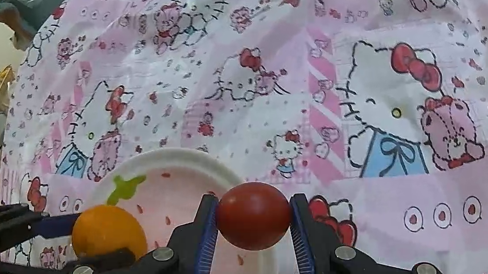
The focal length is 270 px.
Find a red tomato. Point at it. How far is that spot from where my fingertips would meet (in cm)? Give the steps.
Where the fingertips would meet: pixel (256, 209), depth ≈ 12.9 cm
Red tomato: pixel (254, 215), depth ≈ 9.8 cm
Ahead = object depth − fingertip depth = 9.8 − 12.9 = -3.1 cm
Right of the fingertips ≈ -0.1 cm
Down from the fingertips ≈ -0.6 cm
Straight-line distance = √(ahead² + right² + down²) = √((-3.1)² + (-0.1)² + (-0.6)²) = 3.2 cm
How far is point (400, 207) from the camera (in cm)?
15.8
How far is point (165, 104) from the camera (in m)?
0.266
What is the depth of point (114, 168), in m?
0.252
